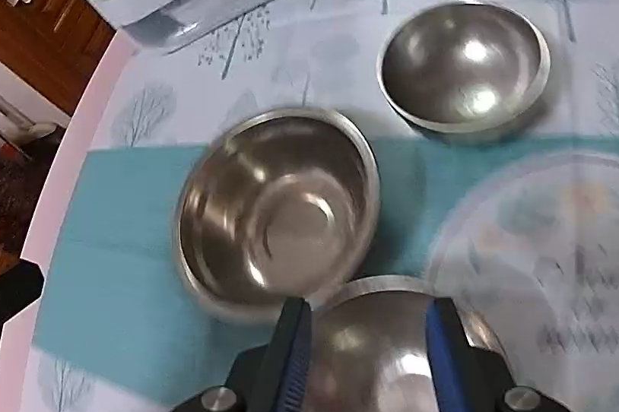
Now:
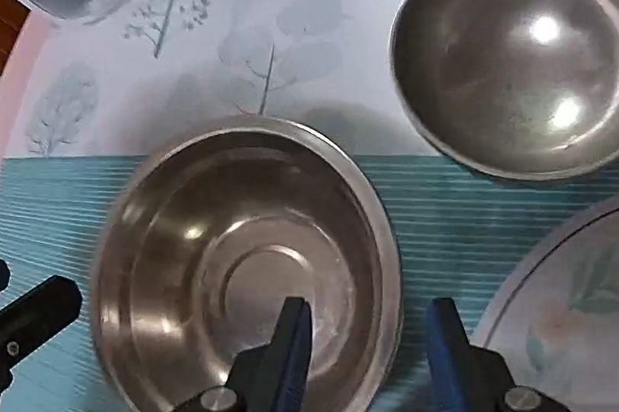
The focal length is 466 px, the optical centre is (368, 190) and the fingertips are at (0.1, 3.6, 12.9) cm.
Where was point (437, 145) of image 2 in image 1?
[411, 124]
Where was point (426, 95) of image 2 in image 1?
[403, 95]
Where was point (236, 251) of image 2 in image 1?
[277, 200]
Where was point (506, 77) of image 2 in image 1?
[450, 82]
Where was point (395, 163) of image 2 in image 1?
[387, 143]
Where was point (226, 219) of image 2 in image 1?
[272, 178]
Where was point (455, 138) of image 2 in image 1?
[422, 119]
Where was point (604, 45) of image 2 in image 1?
[509, 62]
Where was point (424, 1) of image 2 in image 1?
[399, 38]
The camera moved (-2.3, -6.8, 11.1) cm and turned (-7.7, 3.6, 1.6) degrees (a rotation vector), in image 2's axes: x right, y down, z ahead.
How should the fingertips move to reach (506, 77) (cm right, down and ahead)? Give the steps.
In image 1: (450, 82)
Lens distortion: small
Corrected for the turn = (450, 82) rotated by (7.7, -3.6, -1.6) degrees = (419, 13)
Shift in x = 419 - 506 = -87 px
Pixels from centre = 419 - 368 = 51 px
Depth = (focal length · move right - pixels from centre · move ahead) / shift = (466 · (-2.3) - 51 · 11.1) / (-87) = (-1071.8 - 566.1) / (-87) = -1637.9 / (-87) = 18.8 cm
Right of the camera ≈ 5.9 cm
Down from the camera ≈ -4.8 cm
Offset = (right, down, depth) - fingertips = (5.9, -4.8, 18.8) - (0.1, 3.6, 12.9) = (5.8, -8.4, 5.9) cm
Between the fingers? no
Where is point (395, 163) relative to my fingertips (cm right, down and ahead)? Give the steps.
In image 1: (387, 143)
Lens distortion: small
Corrected for the turn = (387, 143) rotated by (7.7, -3.6, -1.6) degrees = (356, 78)
Shift in y = 78 - 163 = -85 px
Pixels from centre = 78 - 190 = -112 px
Depth = (focal length · move down - pixels from centre · move ahead) / shift = (466 · (-6.8) - (-112) · 11.1) / (-85) = (-3168.8 - (-1243.2)) / (-85) = -1925.6 / (-85) = 22.7 cm
Right of the camera = (x - centre x) · depth / focal length = (395 - 368) · 22.7 / 466 = 1.3 cm
Down from the camera = (y - centre y) · depth / focal length = (163 - 190) · 22.7 / 466 = -1.3 cm
Offset = (right, down, depth) - fingertips = (1.3, -1.3, 22.7) - (0.1, 3.6, 12.9) = (1.2, -4.9, 9.8) cm
Between the fingers? no
